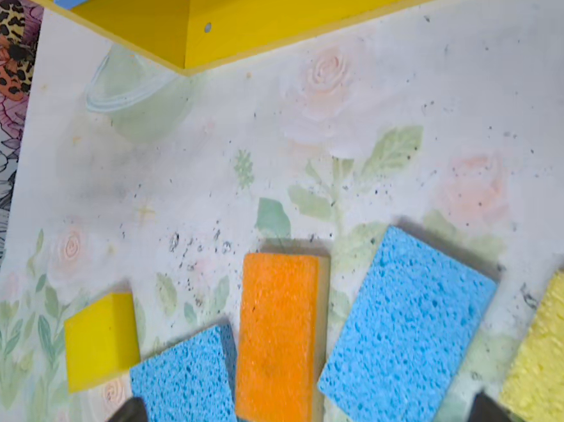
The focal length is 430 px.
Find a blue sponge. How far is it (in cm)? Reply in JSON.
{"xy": [423, 299], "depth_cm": 27.1}
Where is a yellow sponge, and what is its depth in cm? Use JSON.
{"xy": [98, 331], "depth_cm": 42.2}
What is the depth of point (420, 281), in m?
0.274
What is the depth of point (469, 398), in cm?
26.0
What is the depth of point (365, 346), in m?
0.286
